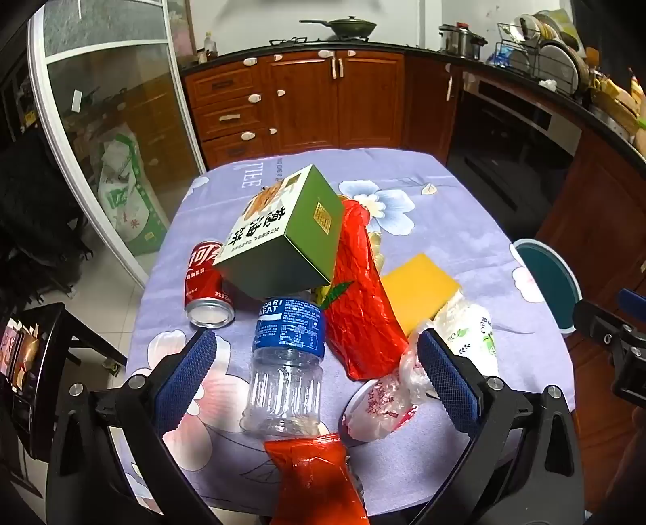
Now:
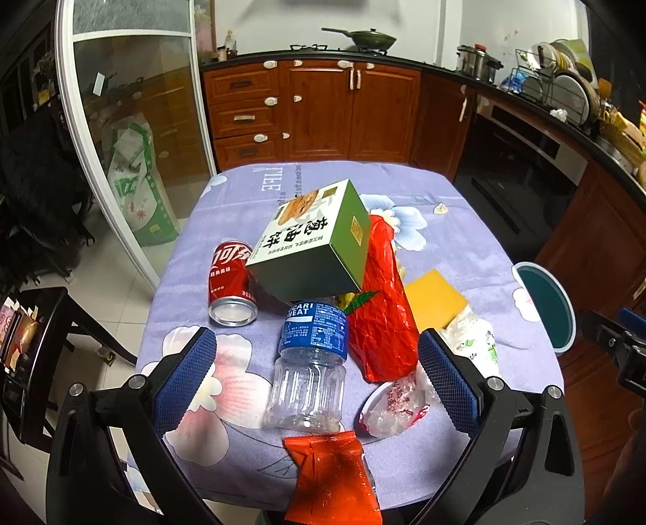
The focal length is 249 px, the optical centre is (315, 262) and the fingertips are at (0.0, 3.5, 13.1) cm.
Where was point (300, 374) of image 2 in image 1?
[271, 376]
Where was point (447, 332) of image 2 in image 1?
[434, 322]
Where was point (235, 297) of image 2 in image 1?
[209, 298]
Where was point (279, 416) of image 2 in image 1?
[254, 421]
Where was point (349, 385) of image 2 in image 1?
[331, 384]
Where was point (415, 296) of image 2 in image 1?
[401, 284]
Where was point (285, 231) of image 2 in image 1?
[248, 226]
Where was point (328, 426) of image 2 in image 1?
[306, 429]
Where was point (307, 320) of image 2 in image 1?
[276, 318]
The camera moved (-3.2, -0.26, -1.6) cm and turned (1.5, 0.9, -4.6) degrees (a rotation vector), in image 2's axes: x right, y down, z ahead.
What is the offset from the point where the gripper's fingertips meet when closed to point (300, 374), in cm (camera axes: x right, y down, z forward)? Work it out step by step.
In image 1: (271, 376)
Lens distortion: too large to triangulate
Depth ~ 18.6 cm
Right of the camera ~ -1.2 cm
Down from the camera ~ 9.1 cm
From the fingertips = (right, down, depth) - fingertips = (-1.2, 9.1, 18.6) - (0.0, 3.5, 13.1) = (-1.2, 5.6, 5.5) cm
Between the fingers? no
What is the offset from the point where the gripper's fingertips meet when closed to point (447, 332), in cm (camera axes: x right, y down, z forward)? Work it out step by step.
In image 1: (434, 322)
Lens distortion: too large to triangulate
Depth ~ 20.8 cm
Right of the camera ~ 12.6 cm
Down from the camera ~ 6.7 cm
From the fingertips = (right, down, depth) - fingertips = (12.6, 6.7, 20.8) - (0.0, 3.5, 13.1) = (12.6, 3.2, 7.7) cm
Between the fingers? no
